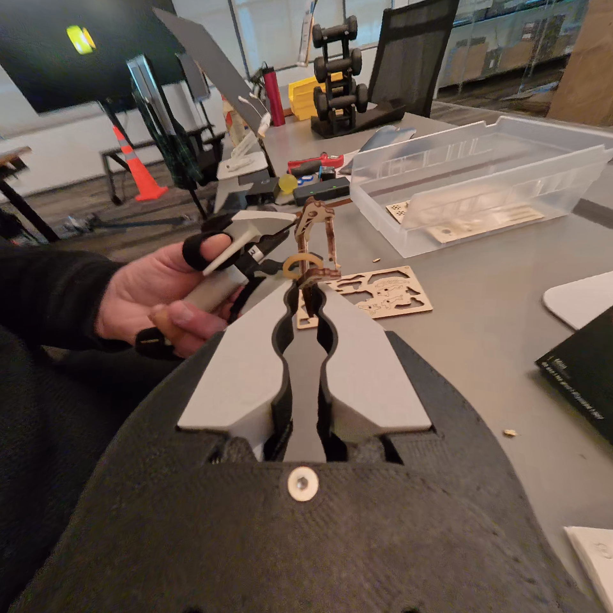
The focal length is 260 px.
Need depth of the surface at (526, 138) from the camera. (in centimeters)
43.0 centimeters.

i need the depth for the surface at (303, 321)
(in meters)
0.334 meters.

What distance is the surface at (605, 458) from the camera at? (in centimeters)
18.5 centimeters.

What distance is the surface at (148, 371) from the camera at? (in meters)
0.316 meters.

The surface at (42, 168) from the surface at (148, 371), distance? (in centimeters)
543.9 centimeters.

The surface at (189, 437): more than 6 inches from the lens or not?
Nope.

